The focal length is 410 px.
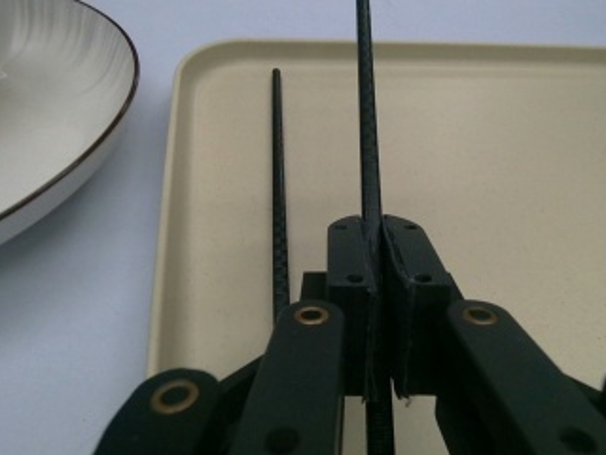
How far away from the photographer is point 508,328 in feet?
0.212

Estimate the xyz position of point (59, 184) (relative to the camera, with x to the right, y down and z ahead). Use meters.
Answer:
(-0.069, -0.012, 0.121)

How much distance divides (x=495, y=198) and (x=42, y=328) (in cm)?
16.9

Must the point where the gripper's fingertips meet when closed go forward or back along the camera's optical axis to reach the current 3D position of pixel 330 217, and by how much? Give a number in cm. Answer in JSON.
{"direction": "forward", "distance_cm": 4.4}

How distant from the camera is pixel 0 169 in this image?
157mm

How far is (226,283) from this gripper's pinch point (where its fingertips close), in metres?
0.048

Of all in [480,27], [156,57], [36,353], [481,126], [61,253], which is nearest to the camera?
[36,353]

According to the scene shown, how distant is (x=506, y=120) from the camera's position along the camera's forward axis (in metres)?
0.207

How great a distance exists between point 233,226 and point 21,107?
10.8 cm

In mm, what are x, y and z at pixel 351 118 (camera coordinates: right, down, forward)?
(24, -53, 197)

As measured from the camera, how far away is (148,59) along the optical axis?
0.221 m

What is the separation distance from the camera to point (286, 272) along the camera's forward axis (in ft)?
0.454

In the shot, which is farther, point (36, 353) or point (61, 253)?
point (61, 253)

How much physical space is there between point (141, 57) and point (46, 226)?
11.6 centimetres

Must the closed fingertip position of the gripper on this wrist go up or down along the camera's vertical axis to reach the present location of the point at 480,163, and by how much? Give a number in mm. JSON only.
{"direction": "up", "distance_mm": 37}

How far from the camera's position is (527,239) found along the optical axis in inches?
6.12

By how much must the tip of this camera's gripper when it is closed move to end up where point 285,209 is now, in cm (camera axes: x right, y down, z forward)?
(-2.4, -1.4, 4.3)

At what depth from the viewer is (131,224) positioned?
0.150 metres

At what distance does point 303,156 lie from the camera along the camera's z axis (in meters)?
0.178

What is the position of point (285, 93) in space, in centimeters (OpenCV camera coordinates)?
(-0.9, -6.7, 20.7)

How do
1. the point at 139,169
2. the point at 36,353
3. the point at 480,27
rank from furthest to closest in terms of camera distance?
the point at 480,27
the point at 139,169
the point at 36,353

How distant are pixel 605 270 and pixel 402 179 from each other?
85 mm

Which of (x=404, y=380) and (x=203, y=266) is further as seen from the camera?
(x=203, y=266)

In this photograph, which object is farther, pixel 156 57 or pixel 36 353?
pixel 156 57

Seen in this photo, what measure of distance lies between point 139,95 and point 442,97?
153 mm

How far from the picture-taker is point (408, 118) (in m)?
0.201

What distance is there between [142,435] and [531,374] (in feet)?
0.166
